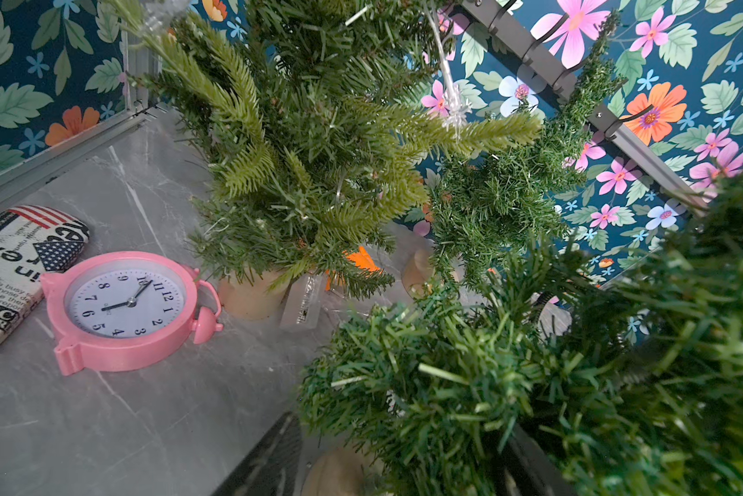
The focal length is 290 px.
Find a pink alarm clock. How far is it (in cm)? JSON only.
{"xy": [122, 301], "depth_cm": 27.7}
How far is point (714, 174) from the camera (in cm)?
63.8
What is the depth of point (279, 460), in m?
0.073
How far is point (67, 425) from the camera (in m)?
0.230
